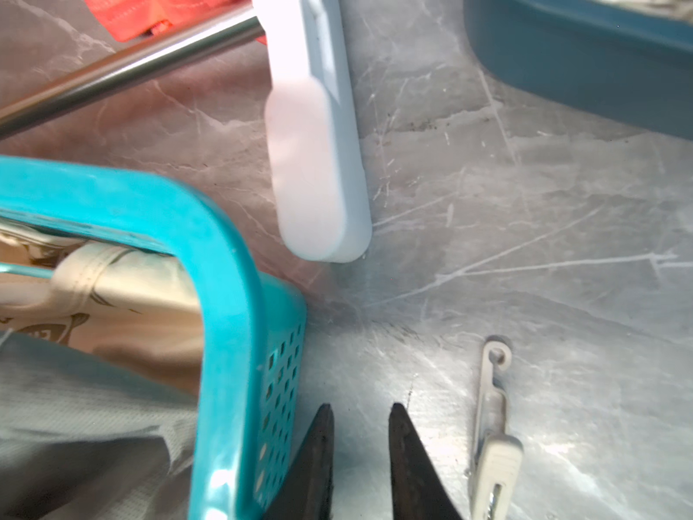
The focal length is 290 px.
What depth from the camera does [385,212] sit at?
0.517 feet

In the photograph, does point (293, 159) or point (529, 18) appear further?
point (293, 159)

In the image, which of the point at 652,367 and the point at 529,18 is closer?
the point at 529,18

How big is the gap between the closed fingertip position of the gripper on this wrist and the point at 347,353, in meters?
0.069

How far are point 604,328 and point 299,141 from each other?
0.156 metres

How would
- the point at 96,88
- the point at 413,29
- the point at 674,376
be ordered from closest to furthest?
the point at 674,376
the point at 413,29
the point at 96,88

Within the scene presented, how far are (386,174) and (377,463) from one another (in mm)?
147

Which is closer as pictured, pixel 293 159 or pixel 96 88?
pixel 293 159

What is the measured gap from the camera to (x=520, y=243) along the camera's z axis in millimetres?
136

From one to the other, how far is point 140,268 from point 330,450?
0.111 m

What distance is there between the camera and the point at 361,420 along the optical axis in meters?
0.162

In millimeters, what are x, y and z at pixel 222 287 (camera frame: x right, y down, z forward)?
(-29, 6, 70)

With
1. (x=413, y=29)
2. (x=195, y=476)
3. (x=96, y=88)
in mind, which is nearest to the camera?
(x=195, y=476)

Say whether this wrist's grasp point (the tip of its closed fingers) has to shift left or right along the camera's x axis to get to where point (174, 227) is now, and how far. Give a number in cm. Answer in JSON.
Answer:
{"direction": "left", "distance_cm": 4.8}

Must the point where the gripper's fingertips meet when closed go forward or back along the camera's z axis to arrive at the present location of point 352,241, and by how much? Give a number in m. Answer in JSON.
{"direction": "forward", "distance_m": 0.039}

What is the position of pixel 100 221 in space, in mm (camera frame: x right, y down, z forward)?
(-67, -10, 83)

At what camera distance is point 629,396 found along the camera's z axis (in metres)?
0.123

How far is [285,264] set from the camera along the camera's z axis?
17.7 centimetres

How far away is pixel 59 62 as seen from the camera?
0.246 m

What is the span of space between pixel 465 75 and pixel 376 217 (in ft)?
0.266

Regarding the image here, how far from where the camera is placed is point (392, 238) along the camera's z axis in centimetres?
15.6

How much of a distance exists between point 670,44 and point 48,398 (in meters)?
0.196

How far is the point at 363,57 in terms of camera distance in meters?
0.161

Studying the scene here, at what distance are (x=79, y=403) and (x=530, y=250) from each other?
0.183 meters

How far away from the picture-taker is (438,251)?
14.8cm

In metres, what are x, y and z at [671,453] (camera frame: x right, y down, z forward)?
(0.139, 0.077, 0.119)

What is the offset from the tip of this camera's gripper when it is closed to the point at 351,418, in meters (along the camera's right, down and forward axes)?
(-0.003, 0.033, 0.068)
